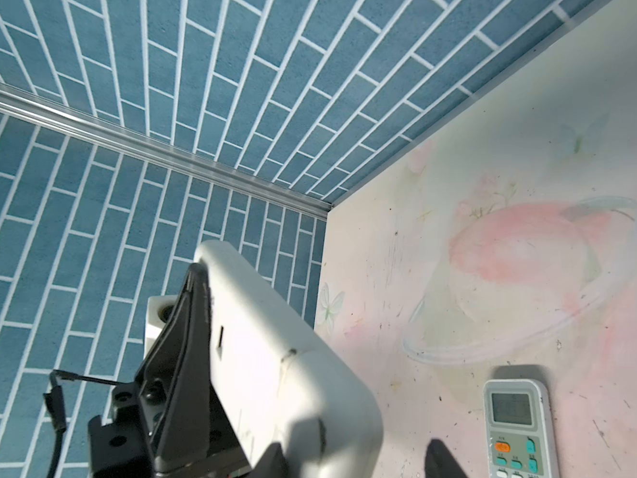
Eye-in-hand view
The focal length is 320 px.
I want the one farther from the camera, the metal rail located at [131, 139] or the remote located at [519, 460]. Answer in a sentence. Between the metal rail located at [131, 139] and the remote located at [519, 460], the greater distance from the camera belongs to the metal rail.
Depth reading at pixel [470, 289]? Answer in a sentence. The camera is separated from pixel [470, 289] by 13.4 in.
Looking at this photo, what's the depth of pixel [576, 119]? Answer in a sentence. Pixel [576, 119] has a depth from the camera of 11.2 in.
Which is closest to the camera between the mat located at [630, 169] and pixel [30, 323]? Answer in a sentence. Between pixel [30, 323] and the mat located at [630, 169], the nearer to the camera turns out to be the mat located at [630, 169].
How far away from the viewer does pixel [593, 298] sit? Answer in a sentence. The range from the camera to pixel [593, 298] is 9.1 in.
Depth reading at pixel [190, 349]? Answer in a sentence. The distance between the lens and pixel [190, 349] is 5.9 in.
the depth at pixel [128, 157]? Answer in a sentence. From where the picture was taken, pixel [128, 157] is about 27.1 in away.
